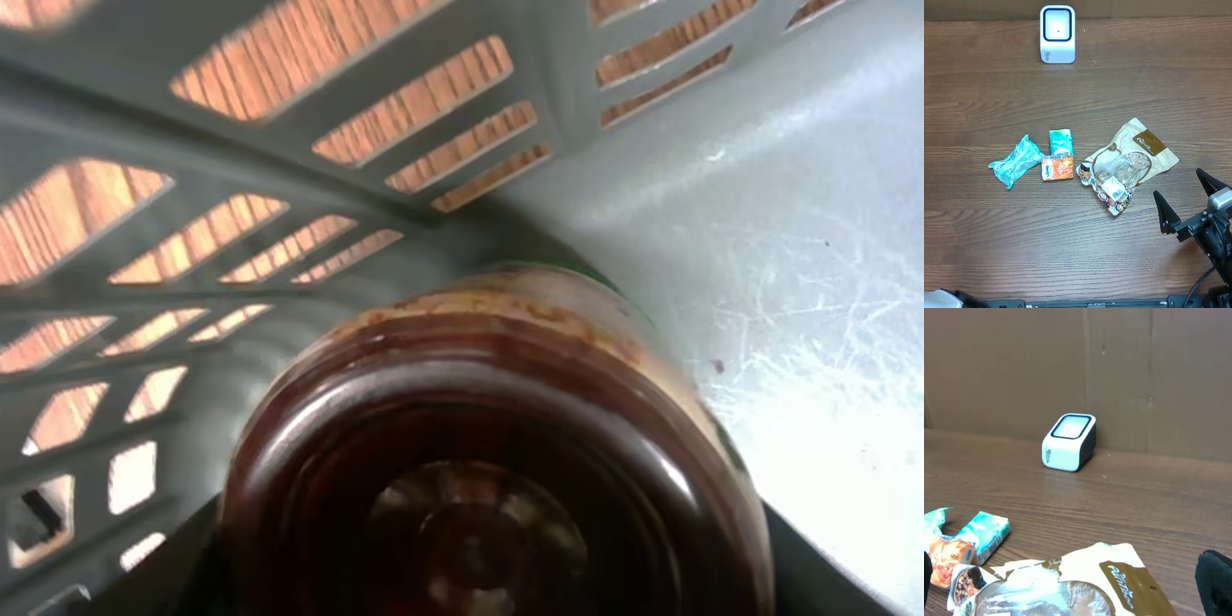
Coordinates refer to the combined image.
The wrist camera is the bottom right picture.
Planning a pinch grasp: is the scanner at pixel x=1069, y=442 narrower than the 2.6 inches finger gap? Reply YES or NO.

NO

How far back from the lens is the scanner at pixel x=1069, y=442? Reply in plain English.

Depth: 22.2 inches.

